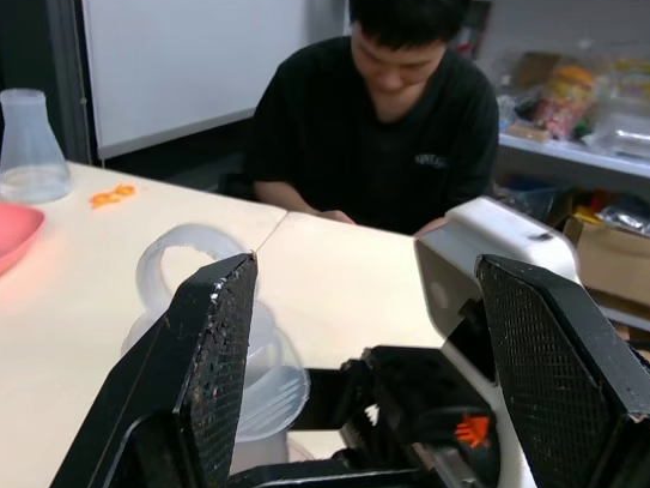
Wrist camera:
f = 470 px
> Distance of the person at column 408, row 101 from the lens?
32.8 in
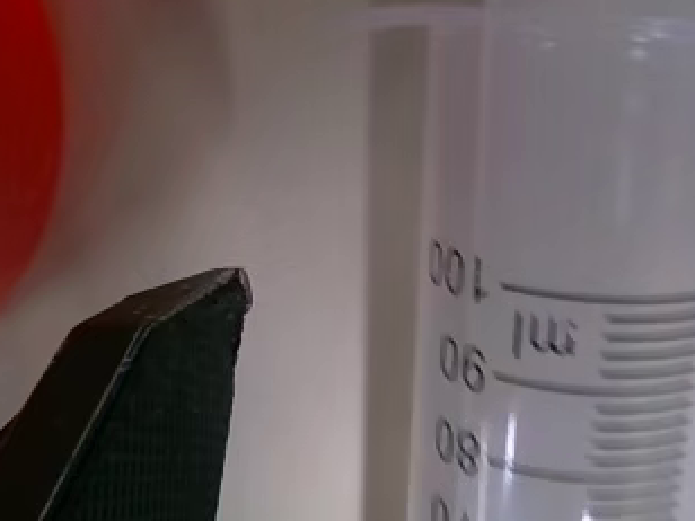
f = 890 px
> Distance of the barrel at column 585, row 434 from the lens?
3.7 in
